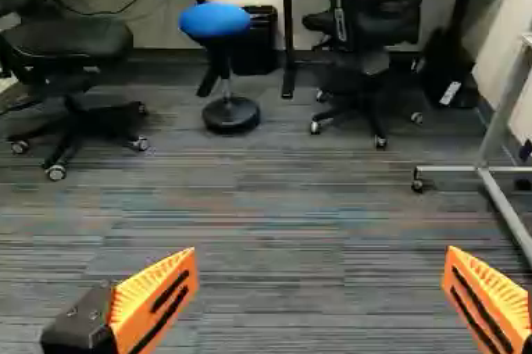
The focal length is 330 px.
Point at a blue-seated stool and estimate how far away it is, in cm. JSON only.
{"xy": [214, 25], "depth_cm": 145.0}
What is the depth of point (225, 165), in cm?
163.1
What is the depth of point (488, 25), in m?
1.94
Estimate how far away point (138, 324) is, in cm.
13.4
